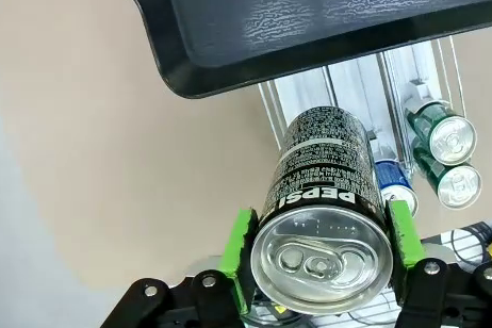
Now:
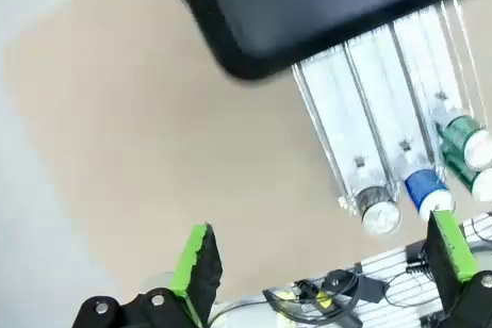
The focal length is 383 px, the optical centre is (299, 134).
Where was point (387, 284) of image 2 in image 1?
hidden
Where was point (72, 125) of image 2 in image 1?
[31, 80]
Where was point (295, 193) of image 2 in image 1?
[245, 177]
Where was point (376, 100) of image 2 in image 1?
[342, 80]
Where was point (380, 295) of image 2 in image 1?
hidden
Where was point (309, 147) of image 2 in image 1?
[263, 126]
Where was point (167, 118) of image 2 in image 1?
[119, 80]
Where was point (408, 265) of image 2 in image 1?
hidden
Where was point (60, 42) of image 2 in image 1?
out of view
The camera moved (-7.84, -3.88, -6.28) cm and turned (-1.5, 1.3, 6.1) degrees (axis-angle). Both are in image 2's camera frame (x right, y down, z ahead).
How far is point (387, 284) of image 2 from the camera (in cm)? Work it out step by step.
Same point in image 1: hidden, so can't triangulate
Depth by eye ≈ 85.1 cm
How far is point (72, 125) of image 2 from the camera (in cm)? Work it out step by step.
Same point in image 1: (31, 80)
Lens distortion: too large to triangulate
Depth by eye ≈ 57.7 cm
